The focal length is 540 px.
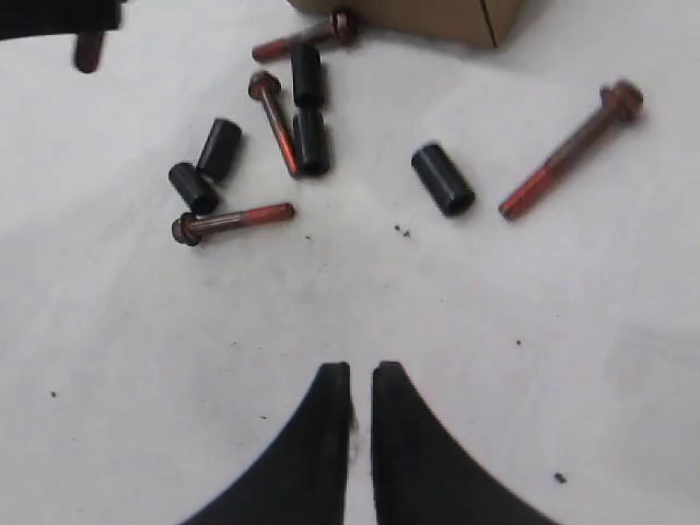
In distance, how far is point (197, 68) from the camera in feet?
1.18

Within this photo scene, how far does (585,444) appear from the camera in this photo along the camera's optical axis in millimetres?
208

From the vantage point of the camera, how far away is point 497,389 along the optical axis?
0.23 meters

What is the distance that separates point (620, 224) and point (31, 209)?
1.212 ft

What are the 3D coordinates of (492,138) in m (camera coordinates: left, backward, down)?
(-0.067, -0.263, -0.049)

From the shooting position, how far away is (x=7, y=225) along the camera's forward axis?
0.38 metres

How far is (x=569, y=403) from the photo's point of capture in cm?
21.4

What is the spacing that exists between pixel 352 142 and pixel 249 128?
7.2 centimetres

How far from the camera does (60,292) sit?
0.34 meters

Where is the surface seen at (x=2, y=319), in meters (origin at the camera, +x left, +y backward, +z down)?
(0.229, -0.352, 0.052)

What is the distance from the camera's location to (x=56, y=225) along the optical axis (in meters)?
0.36

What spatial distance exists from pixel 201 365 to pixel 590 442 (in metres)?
0.19

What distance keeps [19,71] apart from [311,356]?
36.5cm

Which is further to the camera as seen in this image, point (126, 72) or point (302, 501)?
point (126, 72)

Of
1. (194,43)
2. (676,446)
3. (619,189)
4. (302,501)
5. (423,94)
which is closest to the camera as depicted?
(302,501)

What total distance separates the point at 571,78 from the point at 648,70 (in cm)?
3.2

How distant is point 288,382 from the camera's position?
0.26 meters

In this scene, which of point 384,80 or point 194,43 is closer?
point 384,80

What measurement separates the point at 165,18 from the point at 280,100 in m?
0.14

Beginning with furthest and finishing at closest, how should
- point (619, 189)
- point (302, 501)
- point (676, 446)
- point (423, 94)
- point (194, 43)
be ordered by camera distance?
point (194, 43)
point (423, 94)
point (619, 189)
point (676, 446)
point (302, 501)

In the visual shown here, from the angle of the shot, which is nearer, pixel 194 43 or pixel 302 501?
pixel 302 501

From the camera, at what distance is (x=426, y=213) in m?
0.26

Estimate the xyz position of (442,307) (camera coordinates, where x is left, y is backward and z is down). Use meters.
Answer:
(-0.040, -0.245, 0.031)
